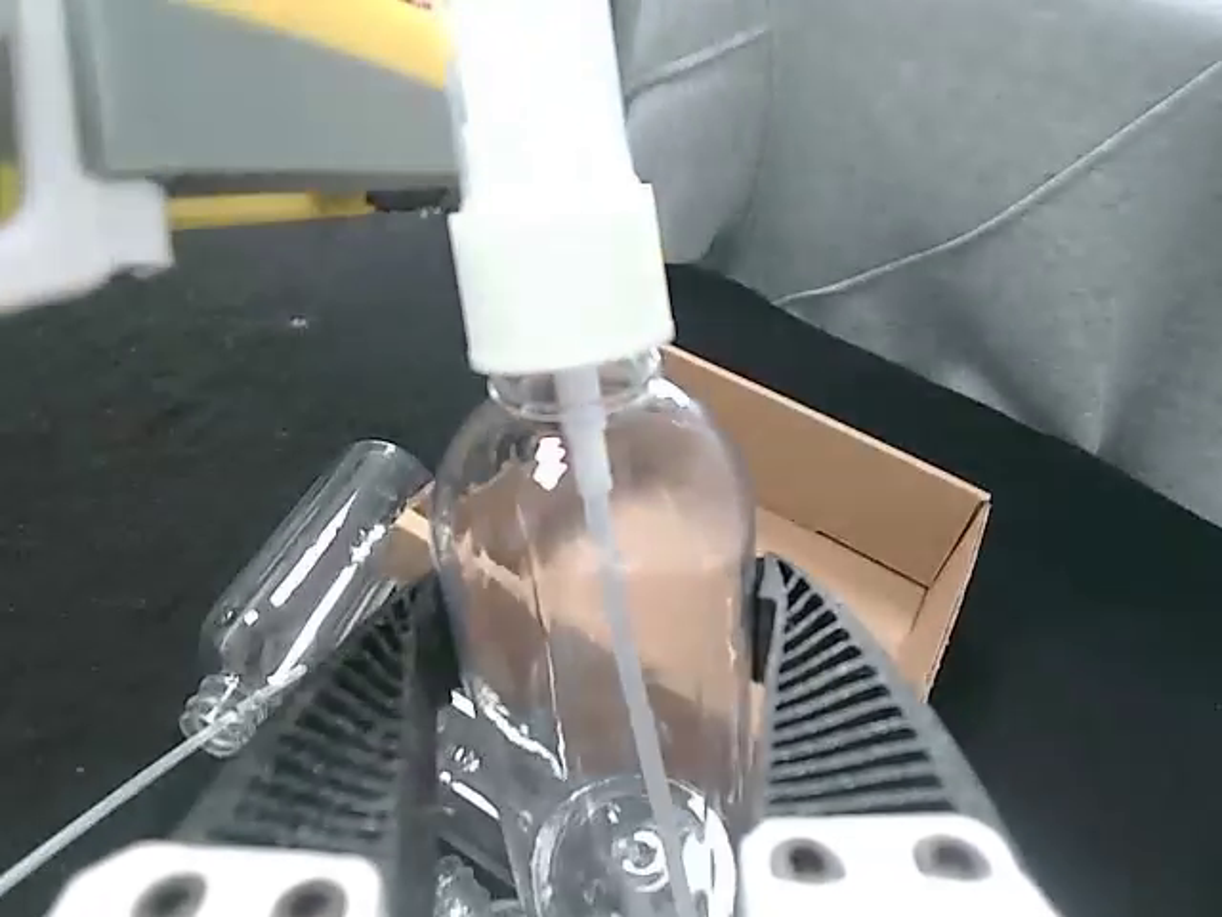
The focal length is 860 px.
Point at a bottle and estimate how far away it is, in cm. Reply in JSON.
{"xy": [319, 574], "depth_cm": 26.6}
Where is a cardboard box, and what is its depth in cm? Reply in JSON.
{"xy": [884, 530], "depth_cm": 35.9}
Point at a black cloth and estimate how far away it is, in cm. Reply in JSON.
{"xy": [176, 402], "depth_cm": 36.5}
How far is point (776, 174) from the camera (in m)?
0.462
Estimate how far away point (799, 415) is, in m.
0.360
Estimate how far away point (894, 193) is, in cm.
42.8
